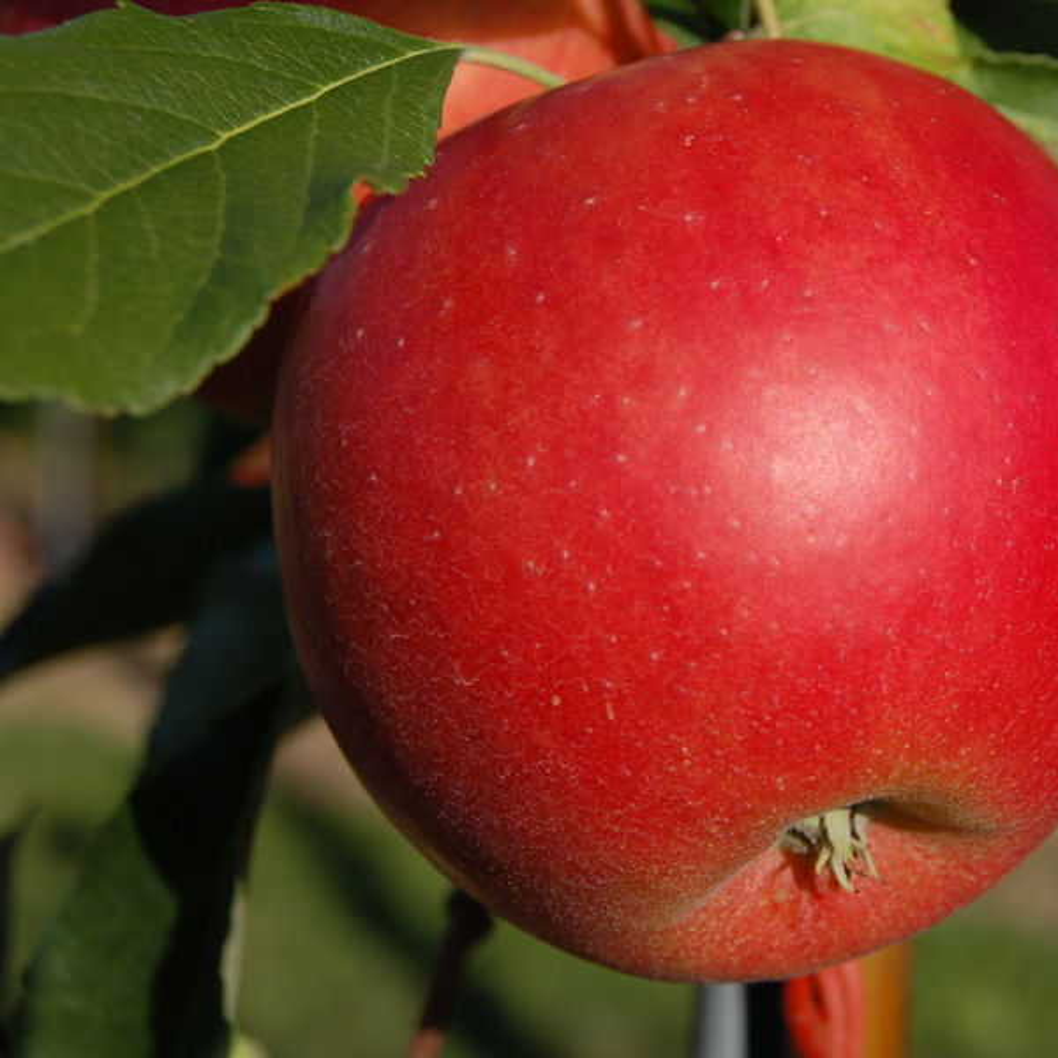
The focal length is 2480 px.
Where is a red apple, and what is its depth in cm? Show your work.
Pixel: (725, 506)
Endpoints: (598, 958), (859, 55)
Span in the image = √((859 − 598)² + (958 − 55)²) = 940 px
Real span ≈ 7.5 cm
Distance = focal length × real span / span in the image = 2480 × 7.5 / 940 = 19.8 cm
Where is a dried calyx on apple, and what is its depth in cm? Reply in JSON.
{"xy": [834, 843], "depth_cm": 21.0}
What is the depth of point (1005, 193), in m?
0.205
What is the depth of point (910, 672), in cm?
19.6
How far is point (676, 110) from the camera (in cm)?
20.3
